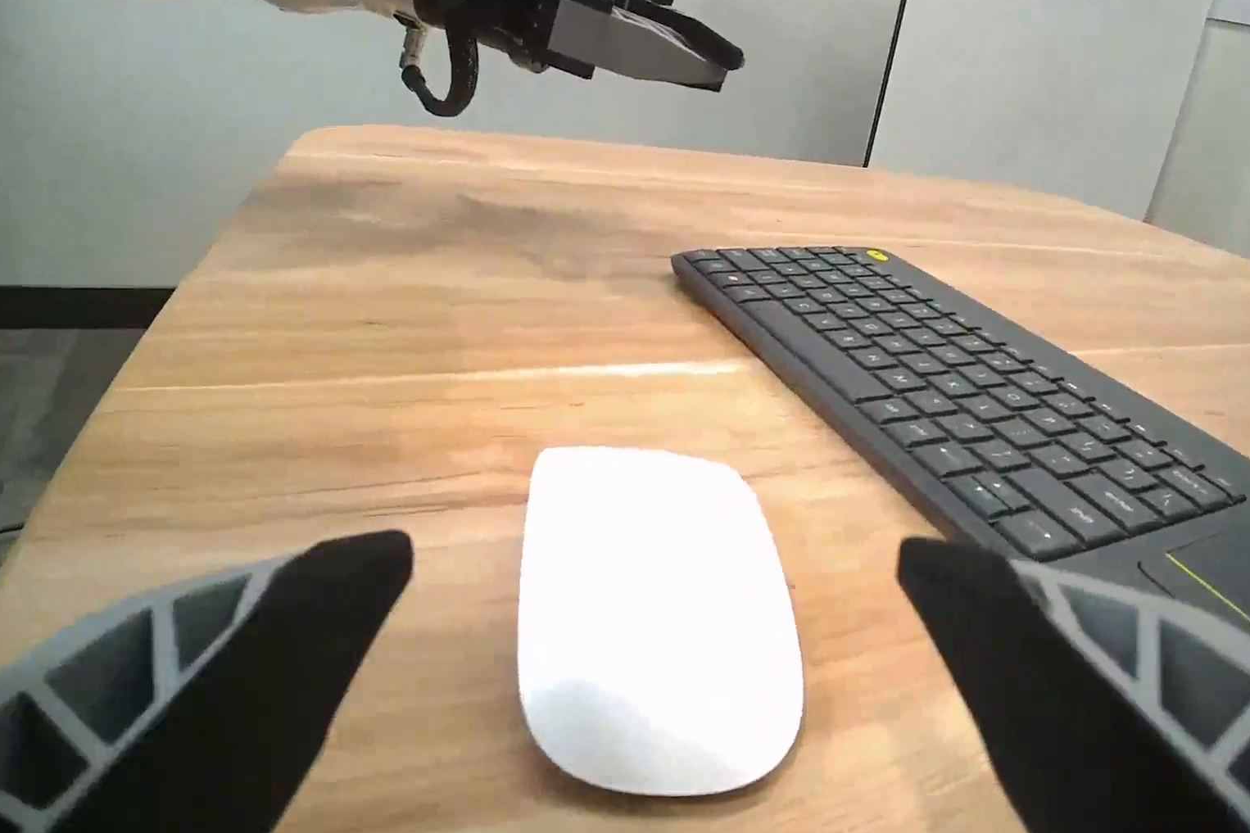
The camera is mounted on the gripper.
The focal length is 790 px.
grip width for the glossy white mouse (millimeters) = 61
farther from viewpoint the glossy white mouse vs the dark grey keyboard = dark grey keyboard
